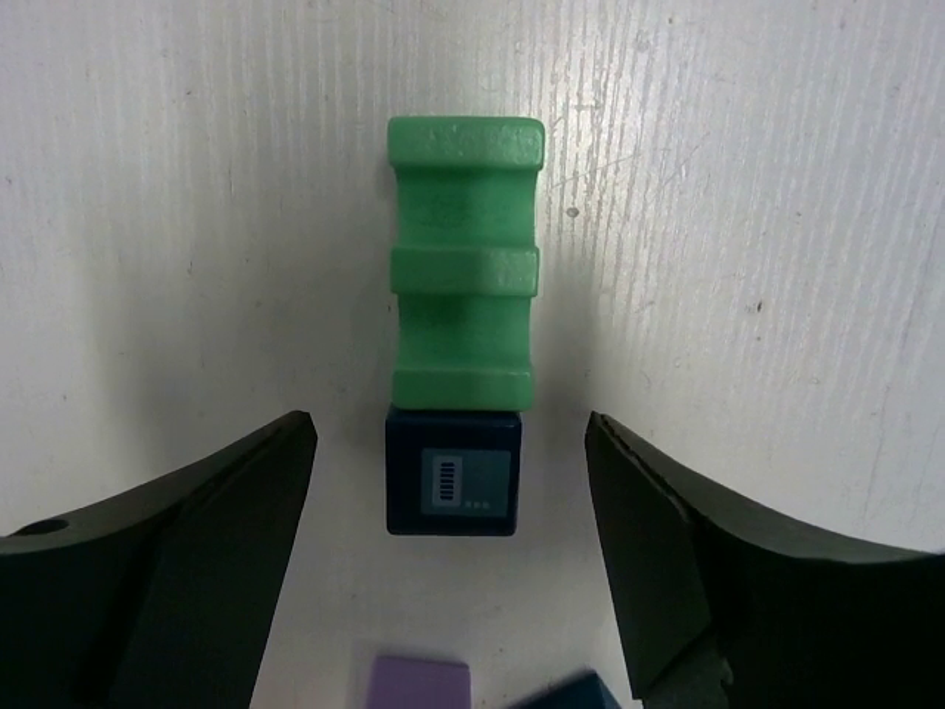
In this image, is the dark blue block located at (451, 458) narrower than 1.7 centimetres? No
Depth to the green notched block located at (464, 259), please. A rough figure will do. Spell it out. Twelve centimetres
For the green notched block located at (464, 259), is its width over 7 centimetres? No
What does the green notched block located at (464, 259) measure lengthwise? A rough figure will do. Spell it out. Six centimetres
